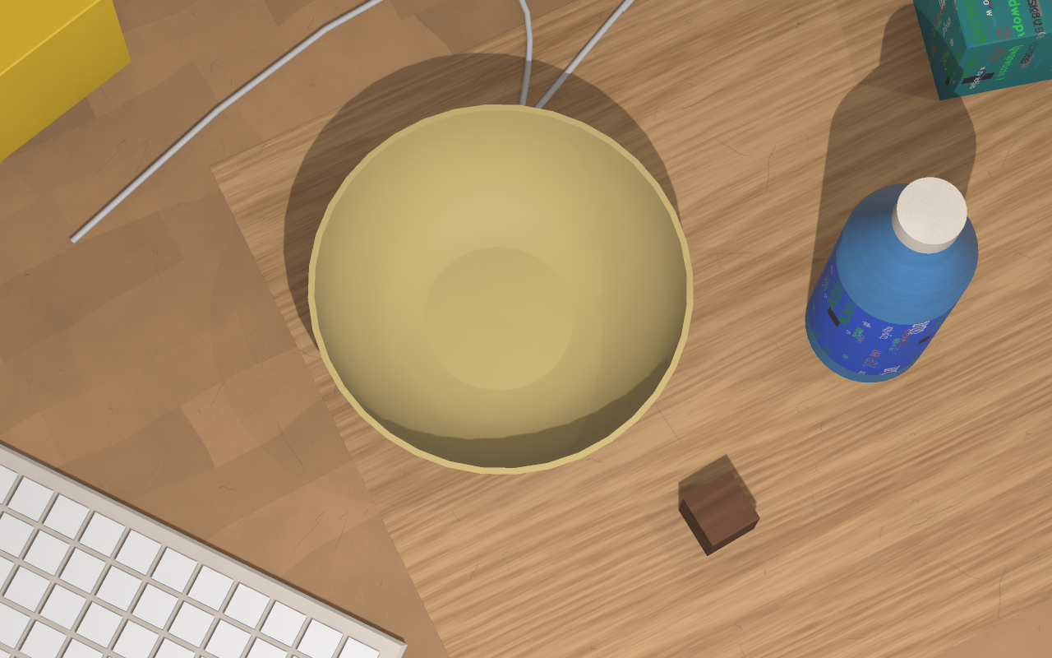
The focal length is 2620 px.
### How much distance separates the camera from pixel (154,161) in meters? No need to be exact.
Approximately 1.3 m

### Now find how far pixel (930,578) is from pixel (62,400). I need it in meters. No need to be exact.
Approximately 0.4 m

### From the camera, how far is the bottle located at (892,280) in meters? No need to be exact.
Approximately 1.1 m

